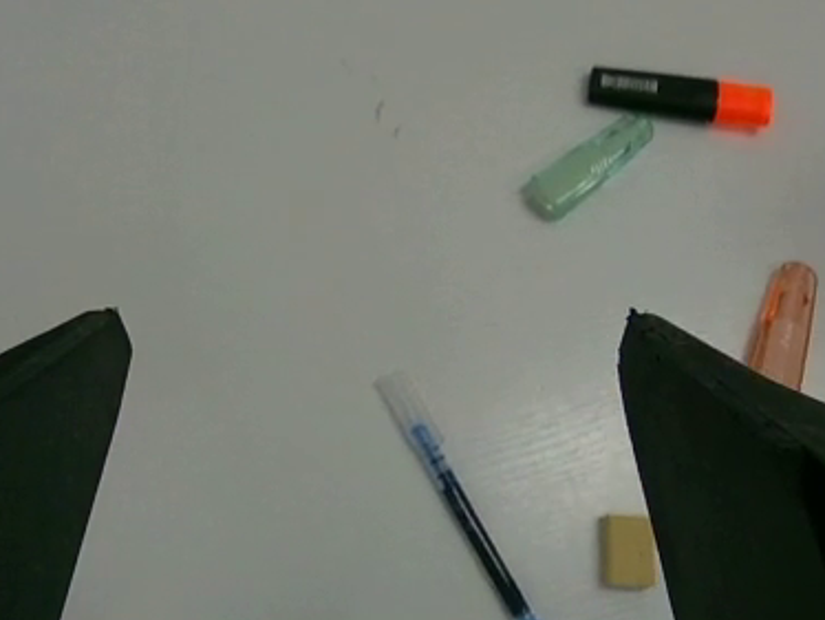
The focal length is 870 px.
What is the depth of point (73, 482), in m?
0.13
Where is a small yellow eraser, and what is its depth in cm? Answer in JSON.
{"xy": [627, 539], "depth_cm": 41.1}
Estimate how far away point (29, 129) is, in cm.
49.7
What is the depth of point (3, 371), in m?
0.11
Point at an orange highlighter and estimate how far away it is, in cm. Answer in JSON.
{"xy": [779, 340], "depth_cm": 44.9}
